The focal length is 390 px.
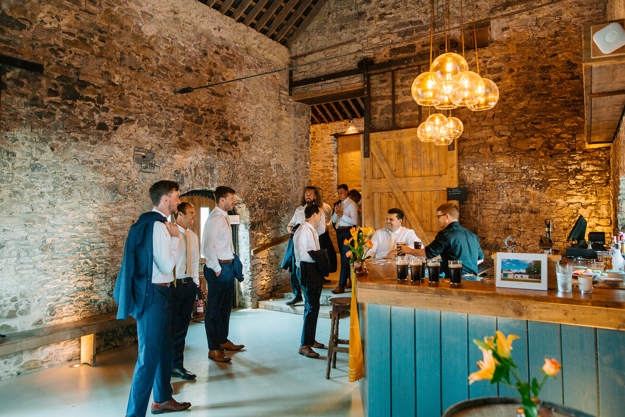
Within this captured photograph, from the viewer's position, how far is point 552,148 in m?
6.00

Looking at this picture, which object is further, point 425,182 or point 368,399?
point 425,182

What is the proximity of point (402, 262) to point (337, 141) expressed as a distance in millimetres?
10589

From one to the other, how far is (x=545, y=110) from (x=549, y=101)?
0.15 metres

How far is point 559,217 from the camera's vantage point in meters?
5.96

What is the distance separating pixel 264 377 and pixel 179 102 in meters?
4.25

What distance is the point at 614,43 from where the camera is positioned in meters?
2.12

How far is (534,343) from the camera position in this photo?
2148 mm

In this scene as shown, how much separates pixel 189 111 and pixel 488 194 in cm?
501

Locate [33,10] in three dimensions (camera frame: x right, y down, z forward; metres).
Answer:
(-3.17, -2.25, 4.43)

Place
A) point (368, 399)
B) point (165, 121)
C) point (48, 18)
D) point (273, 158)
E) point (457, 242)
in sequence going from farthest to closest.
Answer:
point (273, 158) > point (165, 121) > point (48, 18) > point (457, 242) > point (368, 399)

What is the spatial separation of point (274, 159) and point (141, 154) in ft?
9.56

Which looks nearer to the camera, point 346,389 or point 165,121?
point 346,389

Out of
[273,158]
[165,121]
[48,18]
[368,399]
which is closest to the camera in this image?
[368,399]

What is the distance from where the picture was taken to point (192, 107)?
624 cm

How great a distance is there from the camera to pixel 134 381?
9.72 feet

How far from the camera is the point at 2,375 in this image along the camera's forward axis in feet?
13.3

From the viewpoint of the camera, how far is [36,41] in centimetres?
446

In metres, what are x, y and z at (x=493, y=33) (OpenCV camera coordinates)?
(3.00, -2.89, 6.46)

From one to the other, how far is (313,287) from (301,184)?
440 cm

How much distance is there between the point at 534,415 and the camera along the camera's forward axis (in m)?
1.28

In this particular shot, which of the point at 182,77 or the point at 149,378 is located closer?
the point at 149,378

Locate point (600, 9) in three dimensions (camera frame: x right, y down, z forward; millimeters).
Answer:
(4261, -2939, 5785)
